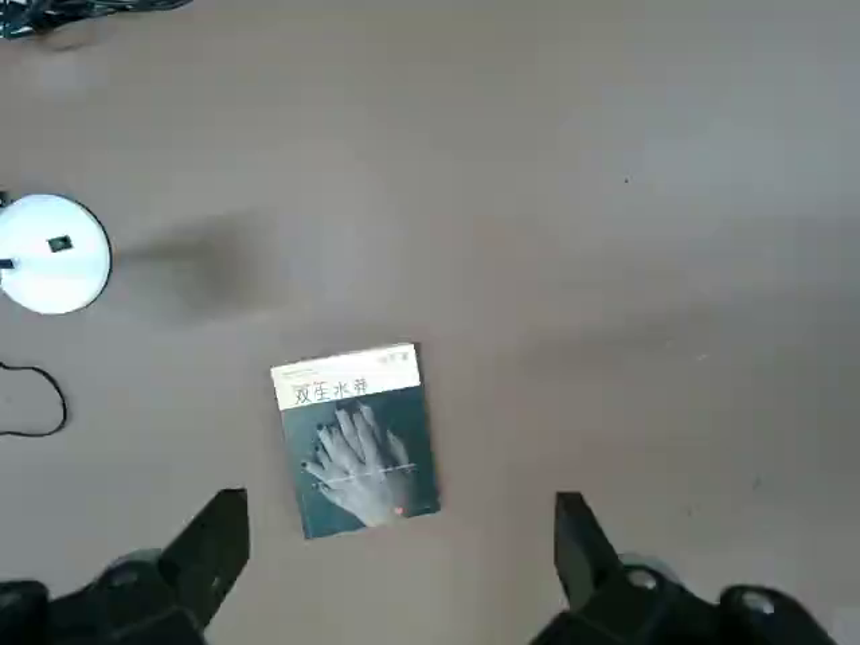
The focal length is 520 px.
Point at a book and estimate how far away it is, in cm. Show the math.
Location: (354, 409)
Opposite edges: (342, 354), (373, 525)
Apparent span = sqrt((373 - 342)**2 + (525 - 354)**2) = 174 px
Actual span ~ 21.0 cm
Depth = focal length * actual span / apparent span = 520 * 21.0 / 174 = 62.8 cm
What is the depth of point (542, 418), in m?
0.622
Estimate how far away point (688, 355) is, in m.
0.606
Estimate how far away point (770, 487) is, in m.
0.624
